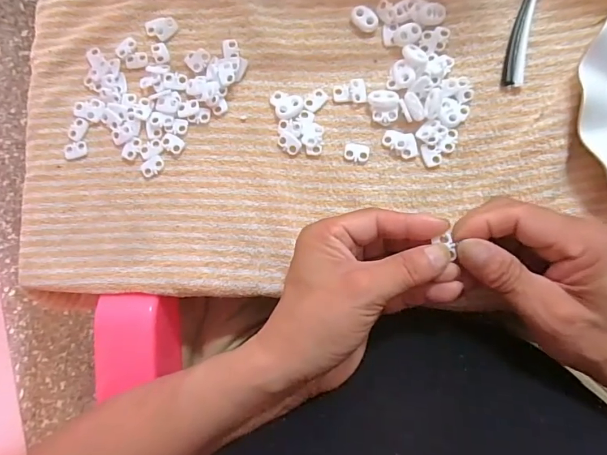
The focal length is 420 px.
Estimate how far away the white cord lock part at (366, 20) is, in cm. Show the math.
Edge pixels: (350, 18), (378, 18)
Actual size ≈ 2.2 cm
Size in the image = 378 − 350 = 28 px
Depth = focal length × actual size ÷ size in the image = 420 × 2.2 ÷ 28 = 33.0 cm
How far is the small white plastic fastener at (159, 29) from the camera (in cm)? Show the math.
Edge pixels: (145, 27), (178, 27)
Actual size ≈ 2.7 cm
Size in the image = 178 − 145 = 33 px
Depth = focal length × actual size ÷ size in the image = 420 × 2.7 ÷ 33 = 34.4 cm
